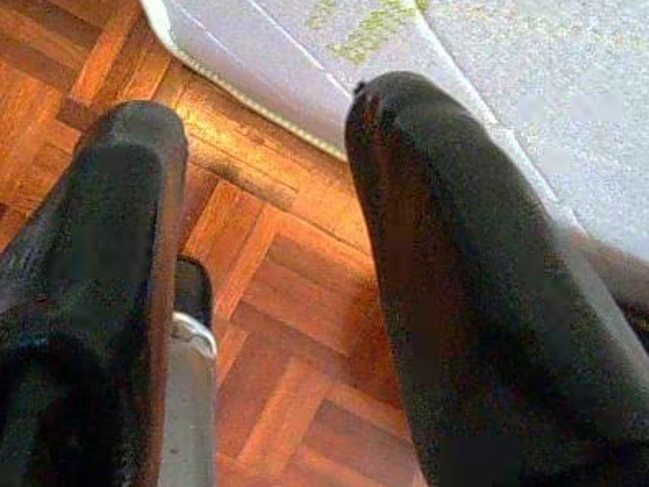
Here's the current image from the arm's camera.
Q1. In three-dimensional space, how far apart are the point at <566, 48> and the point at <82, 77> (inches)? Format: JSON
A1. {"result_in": 21.1}

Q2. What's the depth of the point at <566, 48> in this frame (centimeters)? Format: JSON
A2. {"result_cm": 21.3}

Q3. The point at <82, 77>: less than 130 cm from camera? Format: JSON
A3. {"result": true}

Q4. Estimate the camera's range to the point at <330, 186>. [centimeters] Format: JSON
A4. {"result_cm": 68.7}

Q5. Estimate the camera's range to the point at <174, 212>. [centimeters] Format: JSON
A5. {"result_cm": 7.5}

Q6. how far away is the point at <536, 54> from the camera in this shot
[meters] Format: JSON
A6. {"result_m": 0.225}

